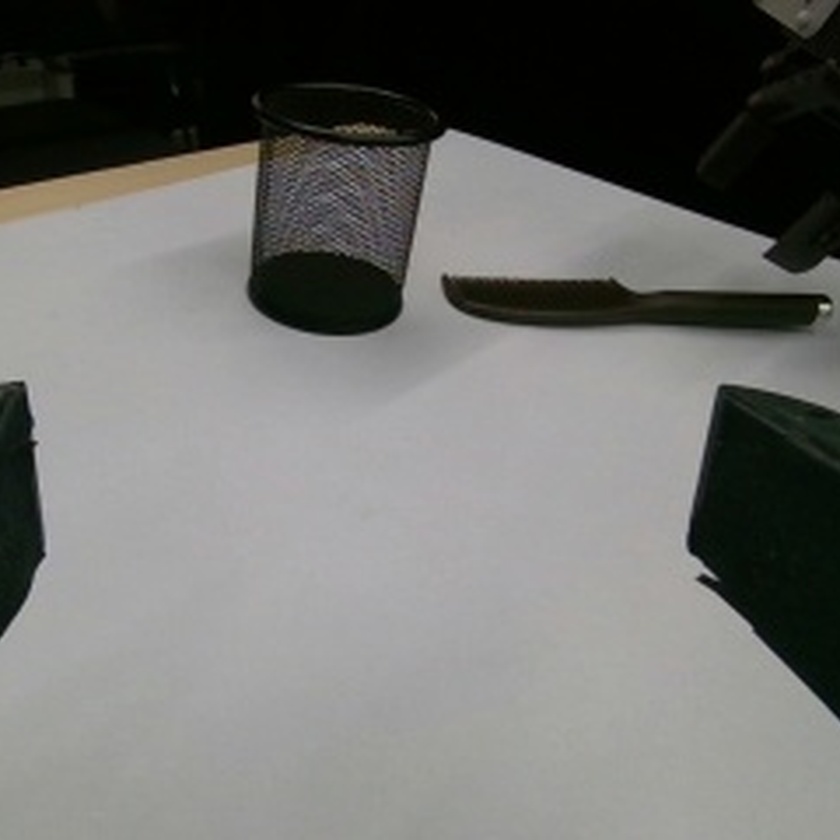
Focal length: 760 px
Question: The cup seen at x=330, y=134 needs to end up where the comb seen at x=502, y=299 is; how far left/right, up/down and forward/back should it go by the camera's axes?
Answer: right 9.6 cm, down 5.3 cm, forward 10.1 cm

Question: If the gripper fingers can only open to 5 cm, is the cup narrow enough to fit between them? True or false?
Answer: false

